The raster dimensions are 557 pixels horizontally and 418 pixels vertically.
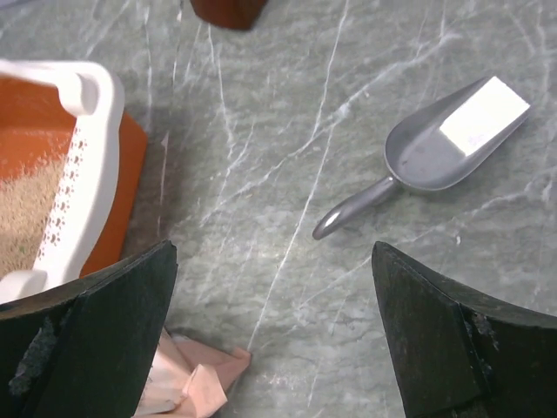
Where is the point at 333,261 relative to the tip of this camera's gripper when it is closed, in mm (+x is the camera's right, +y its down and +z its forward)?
(56, 38, 207)

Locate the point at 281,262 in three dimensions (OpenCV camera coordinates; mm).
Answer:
(-4, 60, 371)

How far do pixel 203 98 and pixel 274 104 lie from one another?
0.10m

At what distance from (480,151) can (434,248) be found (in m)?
0.10

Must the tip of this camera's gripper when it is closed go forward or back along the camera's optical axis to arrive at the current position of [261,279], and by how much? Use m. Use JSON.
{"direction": "forward", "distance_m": 0.223}

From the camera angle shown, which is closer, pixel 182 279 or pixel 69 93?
pixel 69 93

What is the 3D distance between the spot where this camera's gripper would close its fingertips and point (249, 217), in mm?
246

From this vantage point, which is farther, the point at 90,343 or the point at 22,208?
the point at 22,208

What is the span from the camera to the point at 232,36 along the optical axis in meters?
0.46

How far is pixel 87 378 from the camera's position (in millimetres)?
83

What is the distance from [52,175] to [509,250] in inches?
22.31

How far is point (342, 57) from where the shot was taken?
408mm

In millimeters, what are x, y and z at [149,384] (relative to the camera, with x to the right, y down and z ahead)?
(-110, 144, 275)

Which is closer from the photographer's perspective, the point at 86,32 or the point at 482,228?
the point at 482,228

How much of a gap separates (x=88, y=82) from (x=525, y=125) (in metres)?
0.44

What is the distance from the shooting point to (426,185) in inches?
12.99

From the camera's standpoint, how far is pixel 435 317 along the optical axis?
0.09 m

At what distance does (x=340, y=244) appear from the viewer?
35.9 cm

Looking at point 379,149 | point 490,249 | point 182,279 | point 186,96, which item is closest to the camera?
point 490,249

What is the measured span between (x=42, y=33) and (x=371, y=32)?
0.54 meters

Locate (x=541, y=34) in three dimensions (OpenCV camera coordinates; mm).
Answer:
(268, -180, 353)

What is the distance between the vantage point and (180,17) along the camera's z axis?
1.615 ft

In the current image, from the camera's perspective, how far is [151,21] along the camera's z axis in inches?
19.92

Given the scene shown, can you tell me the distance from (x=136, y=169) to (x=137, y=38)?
0.22m

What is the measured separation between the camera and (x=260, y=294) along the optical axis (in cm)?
36.9

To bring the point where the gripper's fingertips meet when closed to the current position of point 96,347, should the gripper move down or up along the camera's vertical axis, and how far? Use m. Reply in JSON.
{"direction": "down", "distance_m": 0.018}

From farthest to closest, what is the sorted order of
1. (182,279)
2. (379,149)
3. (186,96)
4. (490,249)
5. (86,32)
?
(86,32)
(186,96)
(182,279)
(379,149)
(490,249)
